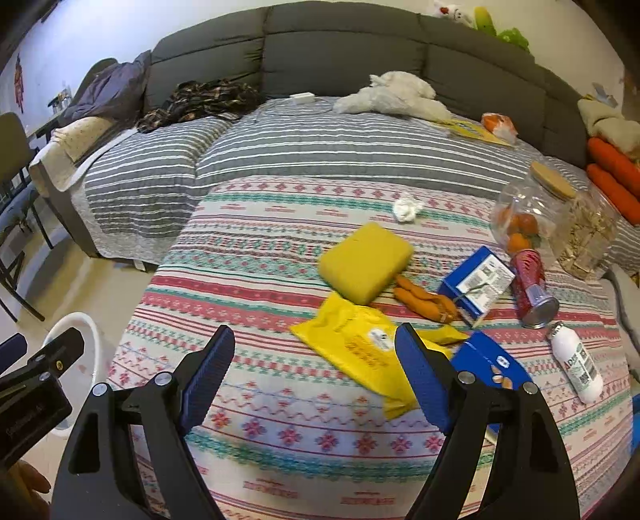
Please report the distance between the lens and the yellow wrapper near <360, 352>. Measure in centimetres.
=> Around 18.5 cm.
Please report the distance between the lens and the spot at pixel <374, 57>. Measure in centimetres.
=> Around 58.8 cm.
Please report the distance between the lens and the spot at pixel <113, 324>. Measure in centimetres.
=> Around 54.5 cm.
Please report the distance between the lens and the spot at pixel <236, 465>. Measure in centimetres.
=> Around 13.2 cm.
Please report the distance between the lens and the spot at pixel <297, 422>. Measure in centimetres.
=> Around 16.0 cm.
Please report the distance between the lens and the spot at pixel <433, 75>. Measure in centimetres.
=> Around 59.7 cm.
